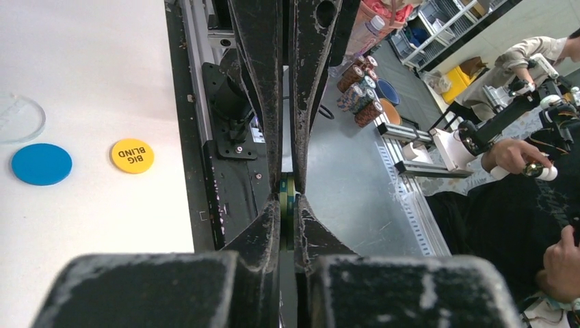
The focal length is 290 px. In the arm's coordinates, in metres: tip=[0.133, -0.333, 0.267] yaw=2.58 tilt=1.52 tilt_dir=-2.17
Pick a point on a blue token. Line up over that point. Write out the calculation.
Blue token: pixel (41, 160)
Going straight down, the gripper lands at: (288, 199)
Error right in the picture: about -0.159 m
Error up in the picture: about 0.120 m
Picture right, in the arm's axes = (cos(yaw), sin(yaw)) = (cos(2.58), sin(2.58)) = (-0.846, 0.533)
Picture up, in the arm's axes = (-sin(yaw), cos(yaw)) = (-0.533, -0.846)
Move = error right * picture right + error up * picture up = -0.159 * (-0.846, 0.533) + 0.120 * (-0.533, -0.846) = (0.071, -0.186) m
Goal = tip + move = (0.133, -0.333) + (0.071, -0.186) = (0.204, -0.519) m
Length of the move = sqrt(0.071^2 + (-0.186)^2) = 0.199 m
Lined up before moving (within 0.02 m)? 0.199 >= 0.02, so no
